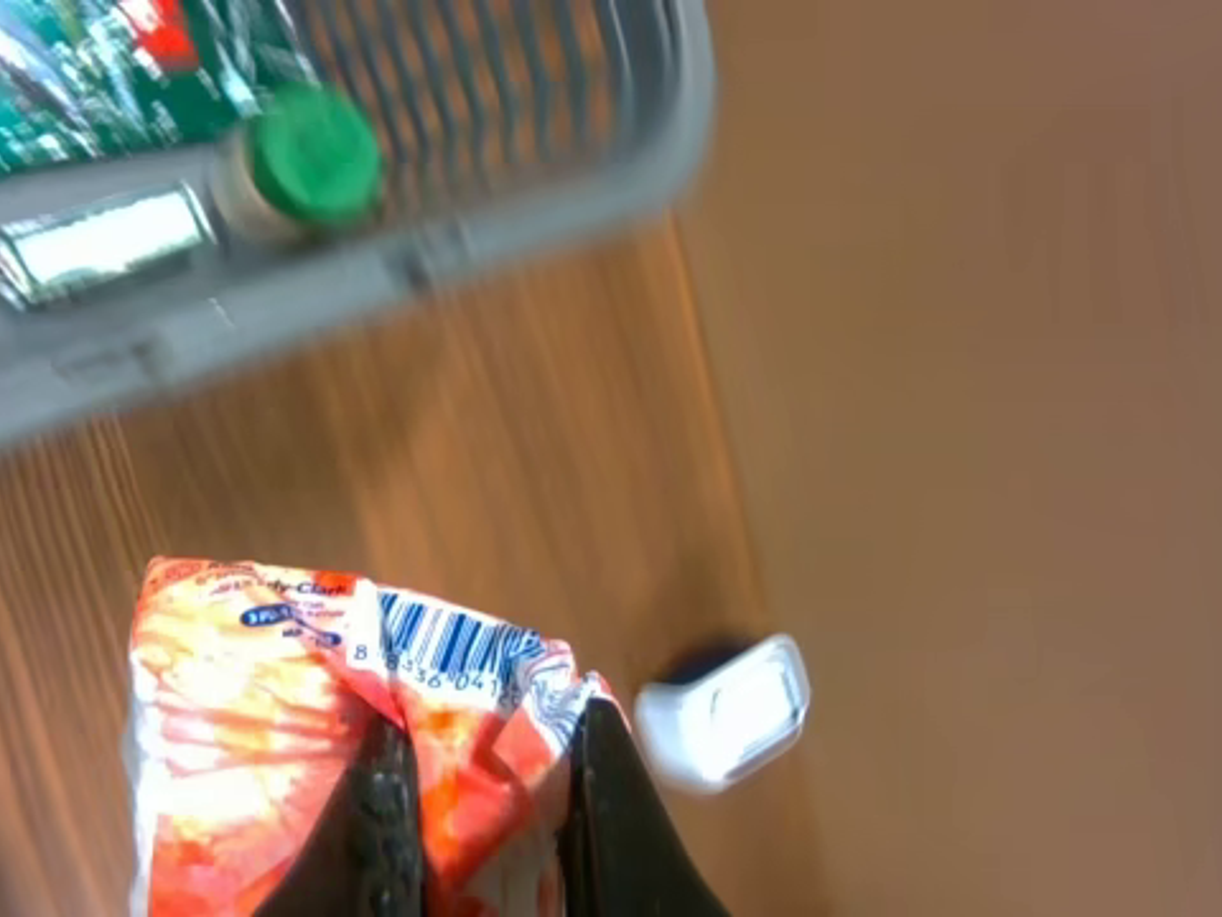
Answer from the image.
1. Jaw opening for the green round cap? No need to be exact. Spell it out.
sixty-six millimetres
2. How far away from the viewer does the green round cap sit? No need to be exact. Spell it out.
four hundred thirteen millimetres
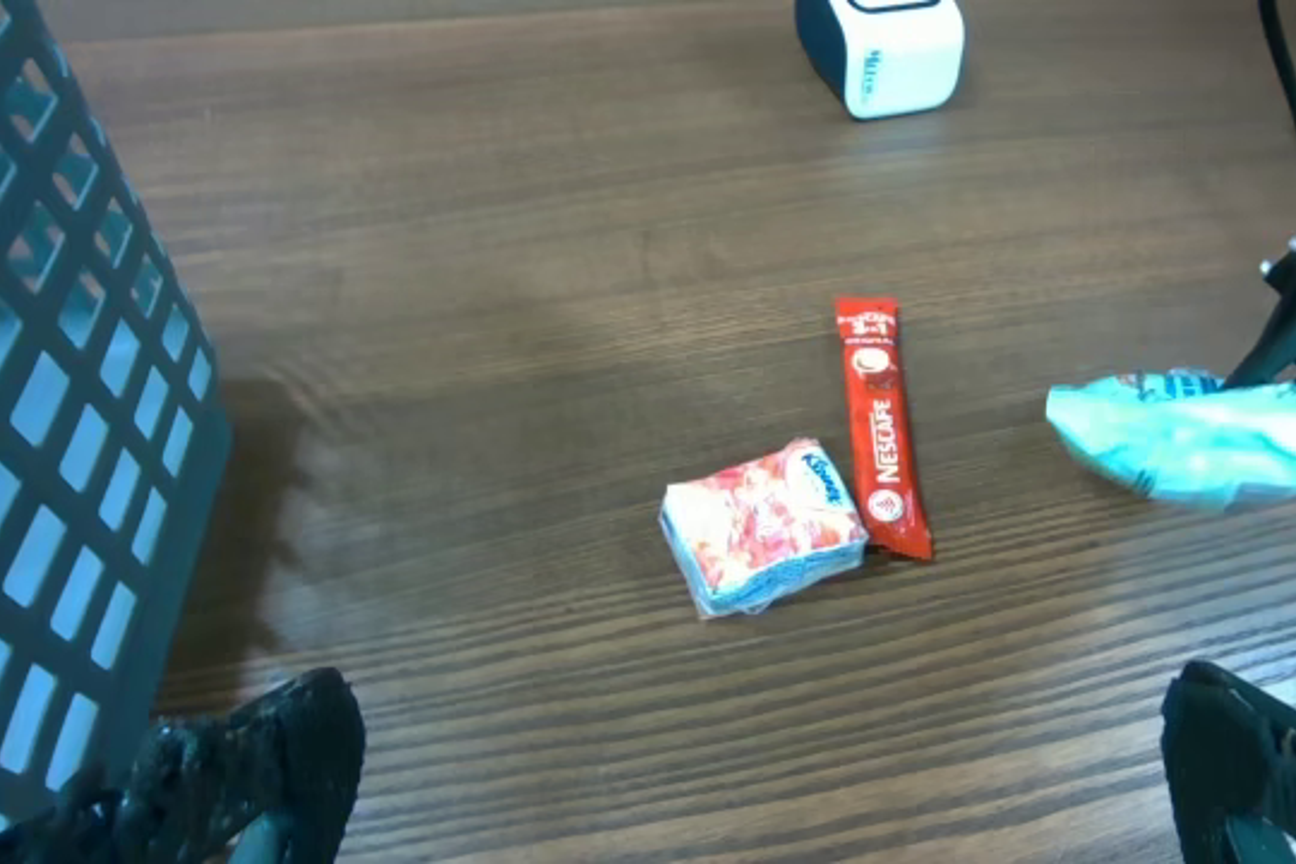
3. Jaw opening for the package near (759,524)? No need to be exact. Spell it out.
seventy-two millimetres
4. How far away from the viewer does the red-and-white packet sit? No need to be exact. Spell it out.
four hundred five millimetres
